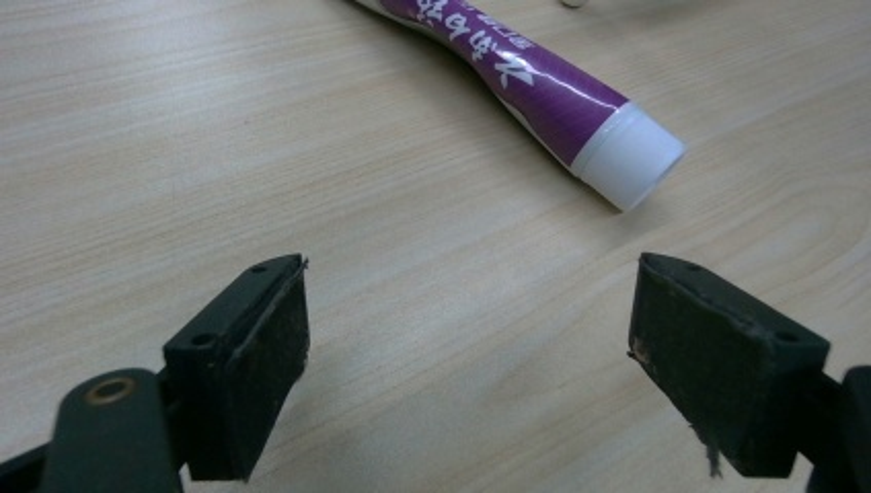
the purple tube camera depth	14.1 cm.
